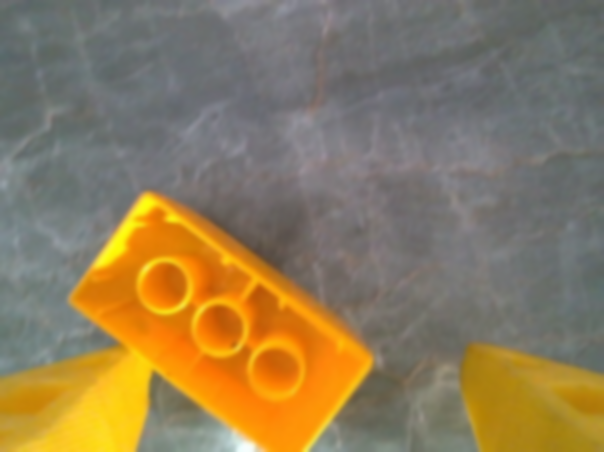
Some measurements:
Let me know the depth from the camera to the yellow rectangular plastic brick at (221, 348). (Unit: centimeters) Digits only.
8.4
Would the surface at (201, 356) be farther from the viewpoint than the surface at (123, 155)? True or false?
False
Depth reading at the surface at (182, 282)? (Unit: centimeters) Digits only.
8.8
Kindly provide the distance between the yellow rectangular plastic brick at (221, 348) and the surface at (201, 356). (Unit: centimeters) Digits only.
0.6
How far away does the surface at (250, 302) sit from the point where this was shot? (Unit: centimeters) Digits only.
8.5
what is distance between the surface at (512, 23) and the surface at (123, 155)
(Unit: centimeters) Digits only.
11.7
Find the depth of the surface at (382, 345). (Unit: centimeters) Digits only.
10.3
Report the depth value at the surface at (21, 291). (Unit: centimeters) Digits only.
10.7
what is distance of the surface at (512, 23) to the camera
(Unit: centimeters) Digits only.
10.3
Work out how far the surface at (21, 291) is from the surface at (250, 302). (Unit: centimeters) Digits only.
7.4
